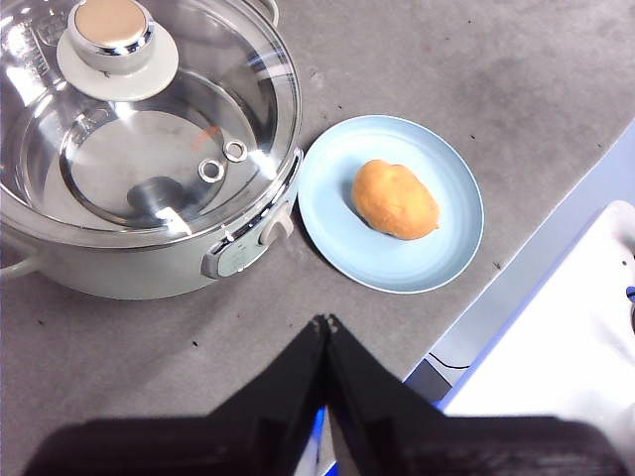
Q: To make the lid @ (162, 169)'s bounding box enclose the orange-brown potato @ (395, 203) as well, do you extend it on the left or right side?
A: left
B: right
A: B: right
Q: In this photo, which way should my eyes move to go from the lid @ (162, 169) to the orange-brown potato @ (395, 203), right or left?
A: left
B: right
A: B: right
